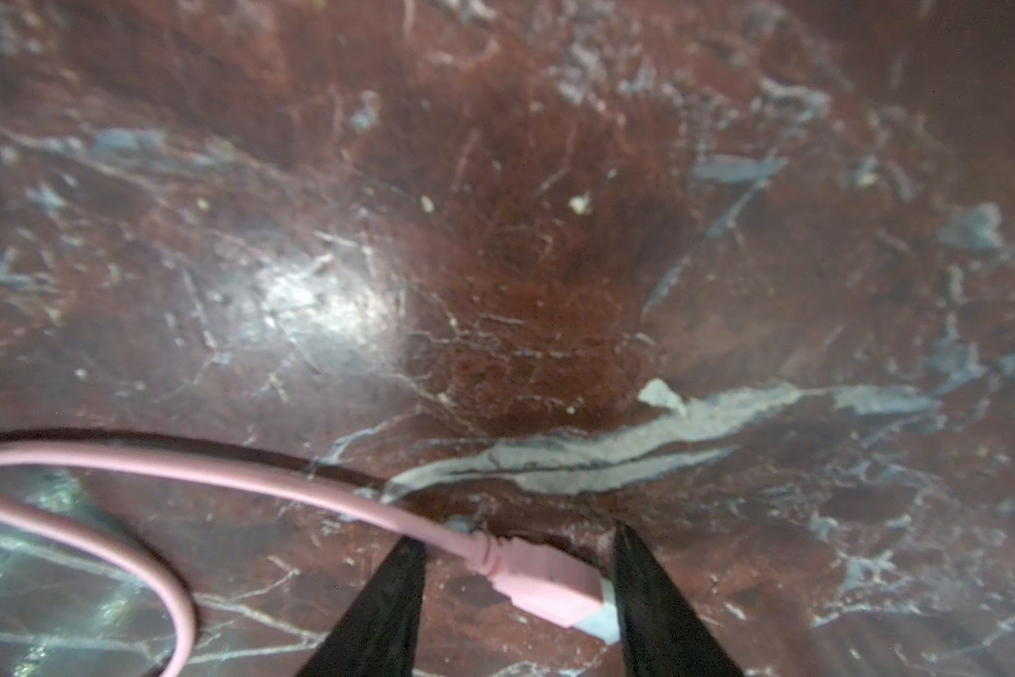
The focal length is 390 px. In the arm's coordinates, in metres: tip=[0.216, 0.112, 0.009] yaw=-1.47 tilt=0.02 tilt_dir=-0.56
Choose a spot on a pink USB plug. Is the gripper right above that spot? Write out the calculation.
Pink USB plug: at (547, 584)
Spot straight below the gripper: (512, 547)
Gap right in the image: about 0.008 m
Gap up in the image: about -0.007 m
Image right, in the arm's axes = (cos(yaw), sin(yaw)) = (cos(-1.47), sin(-1.47)) = (0.101, -0.995)
Image up, in the arm's axes = (-sin(yaw), cos(yaw)) = (0.995, 0.101)
Move = gap right * image right + gap up * image up = 0.008 * (0.101, -0.995) + (-0.007) * (0.995, 0.101) = (-0.006, -0.009) m
Target = tip + move = (0.216, 0.112) + (-0.006, -0.009) = (0.210, 0.103) m
Distance to move = sqrt((-0.006)^2 + (-0.009)^2) = 0.011 m
Lined up (within 0.02 m)? 0.011 < 0.02, so yes
